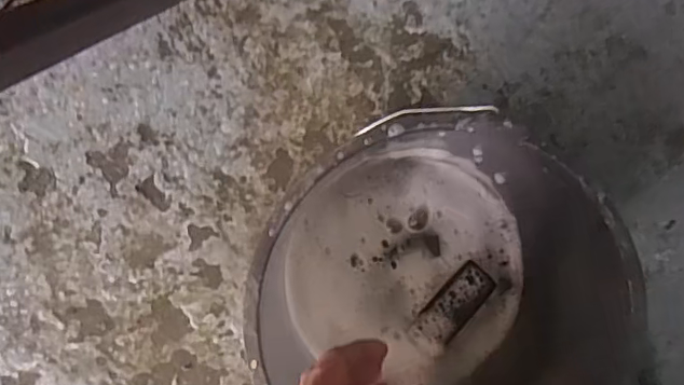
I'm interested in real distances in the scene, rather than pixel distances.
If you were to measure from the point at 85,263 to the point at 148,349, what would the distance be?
0.412ft

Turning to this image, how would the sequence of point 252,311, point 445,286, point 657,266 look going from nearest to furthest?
point 252,311 < point 445,286 < point 657,266

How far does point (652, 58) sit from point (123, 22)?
1.999 feet

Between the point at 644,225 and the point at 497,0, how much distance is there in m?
0.329

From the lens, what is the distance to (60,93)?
0.711 metres

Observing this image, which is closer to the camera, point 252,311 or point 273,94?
point 252,311

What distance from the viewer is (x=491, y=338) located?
2.243 feet

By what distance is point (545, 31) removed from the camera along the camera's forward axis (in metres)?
0.738

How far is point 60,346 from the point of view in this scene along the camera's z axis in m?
0.717

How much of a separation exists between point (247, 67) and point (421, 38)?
8.28 inches

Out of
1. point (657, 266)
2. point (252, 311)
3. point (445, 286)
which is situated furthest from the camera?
point (657, 266)

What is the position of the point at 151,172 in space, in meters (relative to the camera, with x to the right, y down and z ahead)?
(-0.223, -0.024, 0.718)

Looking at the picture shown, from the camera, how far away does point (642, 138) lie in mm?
746

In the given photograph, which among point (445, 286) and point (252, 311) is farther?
point (445, 286)

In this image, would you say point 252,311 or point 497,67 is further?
point 497,67

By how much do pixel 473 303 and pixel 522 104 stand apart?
251mm

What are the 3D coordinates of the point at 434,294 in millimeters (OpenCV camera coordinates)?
(103, 115, 682)

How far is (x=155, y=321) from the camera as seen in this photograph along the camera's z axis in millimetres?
726

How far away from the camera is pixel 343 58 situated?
0.728 metres

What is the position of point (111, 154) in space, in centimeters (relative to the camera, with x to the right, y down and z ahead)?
(-26.9, -4.4, 71.5)

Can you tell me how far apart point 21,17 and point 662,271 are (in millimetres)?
736

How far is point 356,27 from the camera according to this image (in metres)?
0.727

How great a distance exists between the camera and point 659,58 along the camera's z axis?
0.744 m
